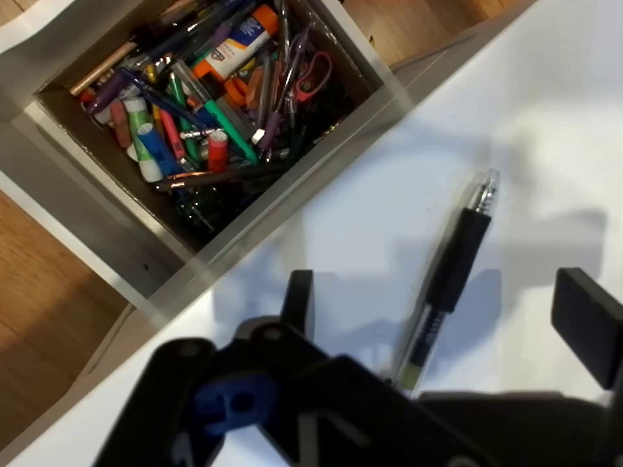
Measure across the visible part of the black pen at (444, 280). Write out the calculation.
Physical span ≈ 1.2 cm
Endpoints: (433, 275), (463, 288)
Apparent span = √((463 - 433)² + (288 - 275)²) = 33 px
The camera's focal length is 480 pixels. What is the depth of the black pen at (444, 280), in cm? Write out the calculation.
Depth = focal length × physical span / apparent span = 480 × 1.2 / 33 = 17.5 cm
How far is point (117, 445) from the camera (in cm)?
8.2
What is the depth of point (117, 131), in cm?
46.0
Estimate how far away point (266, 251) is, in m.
0.167
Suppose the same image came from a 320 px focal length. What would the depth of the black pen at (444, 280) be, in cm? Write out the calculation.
Depth = focal length × physical span / apparent span = 320 × 1.2 / 33 = 11.6 cm
